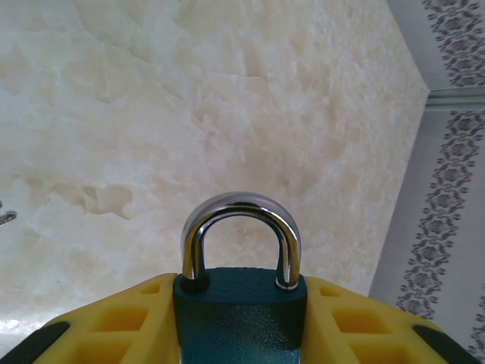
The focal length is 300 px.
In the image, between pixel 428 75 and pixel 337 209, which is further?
pixel 428 75

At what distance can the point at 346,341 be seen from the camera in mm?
59

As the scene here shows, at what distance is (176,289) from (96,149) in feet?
0.586

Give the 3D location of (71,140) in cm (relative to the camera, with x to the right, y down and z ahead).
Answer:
(-12.0, -3.1, 21.2)

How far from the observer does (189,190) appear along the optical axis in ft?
0.940

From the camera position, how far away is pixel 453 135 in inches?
26.34

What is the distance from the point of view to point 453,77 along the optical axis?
0.636 meters

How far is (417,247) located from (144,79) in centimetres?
66.3

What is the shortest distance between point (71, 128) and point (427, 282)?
704 millimetres

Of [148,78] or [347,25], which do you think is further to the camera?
[347,25]

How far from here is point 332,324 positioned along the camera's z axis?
65 millimetres

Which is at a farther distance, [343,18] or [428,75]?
[428,75]

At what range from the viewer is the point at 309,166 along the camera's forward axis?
0.410 m

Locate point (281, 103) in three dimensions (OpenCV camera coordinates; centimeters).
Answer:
(5.2, -9.6, 35.2)

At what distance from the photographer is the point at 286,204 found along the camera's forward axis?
389mm

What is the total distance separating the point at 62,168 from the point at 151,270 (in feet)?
0.388

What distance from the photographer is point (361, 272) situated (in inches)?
22.99
